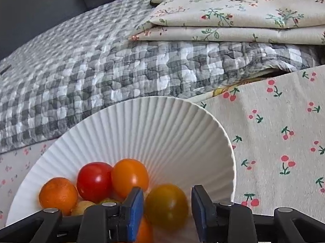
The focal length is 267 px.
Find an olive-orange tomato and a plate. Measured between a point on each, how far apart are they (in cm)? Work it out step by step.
Olive-orange tomato: at (167, 206), depth ≈ 16.6 cm
Plate: at (146, 128), depth ≈ 24.8 cm
Gap across the image ≈ 5.4 cm
Depth gap = 24.8 - 16.6 = 8.2 cm
Distance = sqrt(gap across the image^2 + depth gap^2) = sqrt(5.4^2 + 8.2^2) = 9.8 cm
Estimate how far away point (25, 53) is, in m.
0.69
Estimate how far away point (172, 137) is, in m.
0.23
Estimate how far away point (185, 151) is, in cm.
21.0
